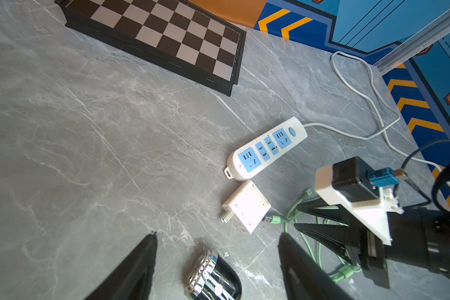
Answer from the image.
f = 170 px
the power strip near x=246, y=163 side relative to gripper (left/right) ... Right.
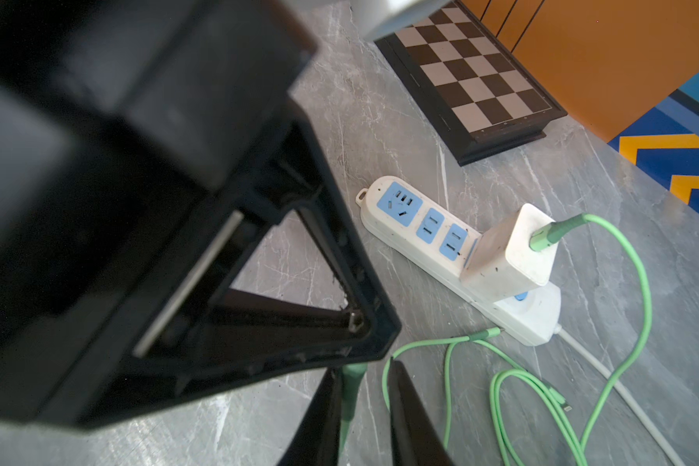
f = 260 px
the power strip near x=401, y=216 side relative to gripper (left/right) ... Right.
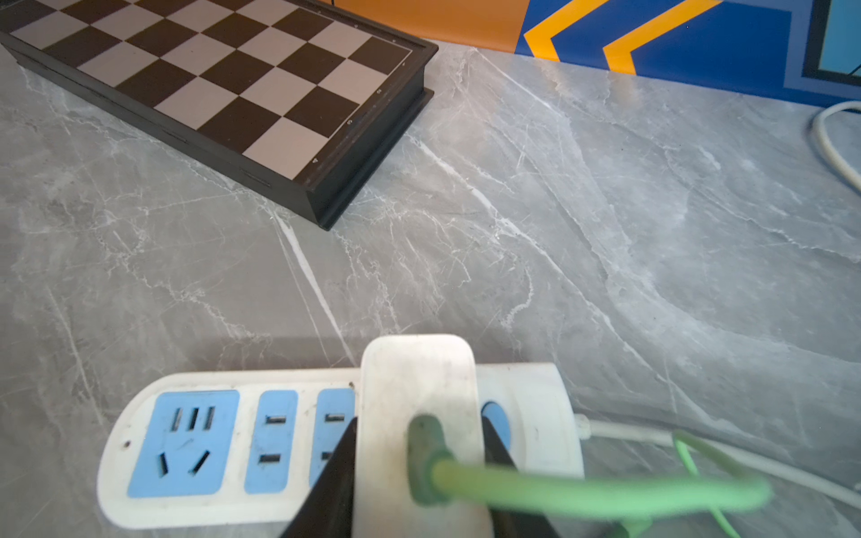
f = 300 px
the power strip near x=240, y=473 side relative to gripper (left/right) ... Left.
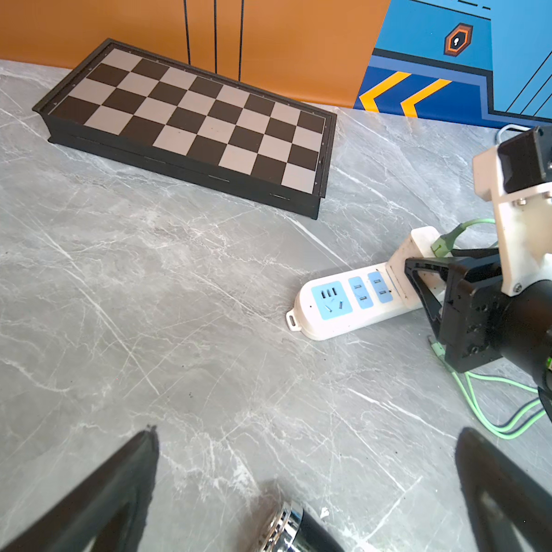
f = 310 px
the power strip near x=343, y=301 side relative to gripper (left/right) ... Right.
